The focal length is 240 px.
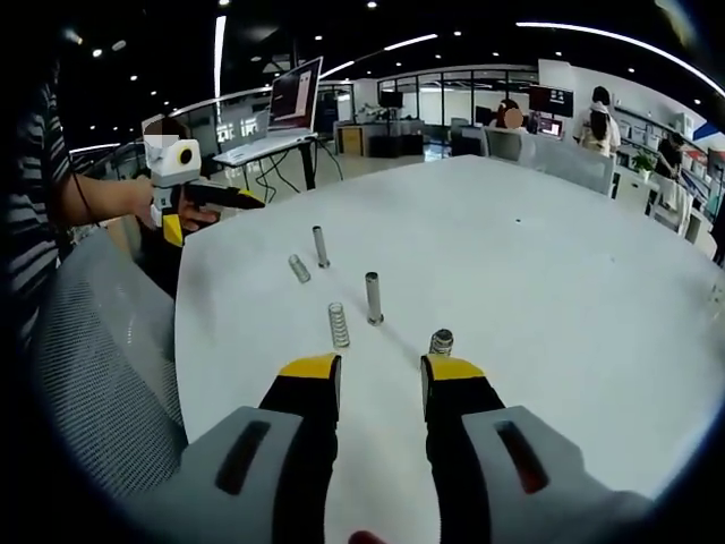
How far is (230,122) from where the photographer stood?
409.1cm

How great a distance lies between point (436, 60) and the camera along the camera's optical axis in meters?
4.089

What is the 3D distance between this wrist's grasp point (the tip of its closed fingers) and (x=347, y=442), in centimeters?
7.3

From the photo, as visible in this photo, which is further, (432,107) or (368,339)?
(432,107)

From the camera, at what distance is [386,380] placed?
0.183 metres

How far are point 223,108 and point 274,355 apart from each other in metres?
6.094

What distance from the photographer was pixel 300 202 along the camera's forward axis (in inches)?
24.11

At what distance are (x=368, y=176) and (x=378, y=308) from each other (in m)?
0.648

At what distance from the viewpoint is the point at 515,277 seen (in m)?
0.287

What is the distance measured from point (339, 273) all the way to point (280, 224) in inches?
9.70

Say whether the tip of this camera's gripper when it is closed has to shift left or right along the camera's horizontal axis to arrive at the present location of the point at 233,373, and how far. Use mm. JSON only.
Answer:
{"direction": "left", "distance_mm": 138}

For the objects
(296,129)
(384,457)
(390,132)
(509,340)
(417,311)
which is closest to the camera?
(384,457)

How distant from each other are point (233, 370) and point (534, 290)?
0.357 m

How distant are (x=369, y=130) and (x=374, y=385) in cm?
506.6

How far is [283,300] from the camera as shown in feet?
0.920

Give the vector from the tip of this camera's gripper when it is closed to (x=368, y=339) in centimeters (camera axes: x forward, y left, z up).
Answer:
(9.8, 0.8, -1.4)

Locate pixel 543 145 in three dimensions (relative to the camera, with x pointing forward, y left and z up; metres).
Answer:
(0.777, -0.752, 0.507)

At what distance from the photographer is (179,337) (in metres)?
0.222

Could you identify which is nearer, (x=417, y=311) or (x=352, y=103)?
(x=417, y=311)

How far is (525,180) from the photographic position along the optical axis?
0.759 meters

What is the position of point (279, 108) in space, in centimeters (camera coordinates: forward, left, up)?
(70.8, 34.4, 55.9)

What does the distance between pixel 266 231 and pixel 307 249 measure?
0.148 m

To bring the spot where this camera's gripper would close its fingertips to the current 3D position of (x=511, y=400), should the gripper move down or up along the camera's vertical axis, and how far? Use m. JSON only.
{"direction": "down", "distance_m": 0.052}

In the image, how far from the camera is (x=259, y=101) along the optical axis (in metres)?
4.169

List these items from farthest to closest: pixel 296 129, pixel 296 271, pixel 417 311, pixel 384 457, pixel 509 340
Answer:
pixel 296 129, pixel 296 271, pixel 417 311, pixel 509 340, pixel 384 457

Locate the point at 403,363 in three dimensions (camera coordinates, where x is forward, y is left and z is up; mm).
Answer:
(197, -27, -90)

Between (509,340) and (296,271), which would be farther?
(296,271)
